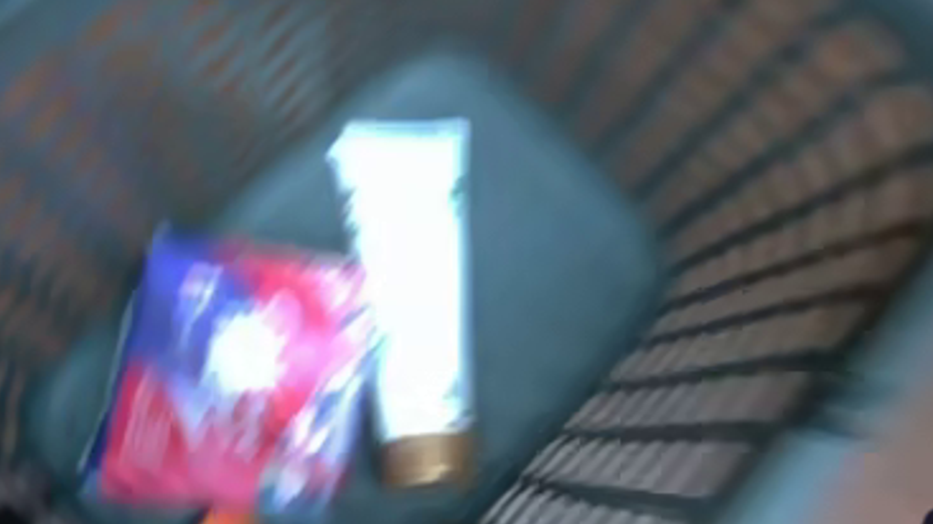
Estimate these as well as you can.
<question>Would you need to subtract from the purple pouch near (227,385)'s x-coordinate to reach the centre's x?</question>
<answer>No</answer>
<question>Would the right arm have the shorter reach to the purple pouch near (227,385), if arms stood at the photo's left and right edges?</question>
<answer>No</answer>
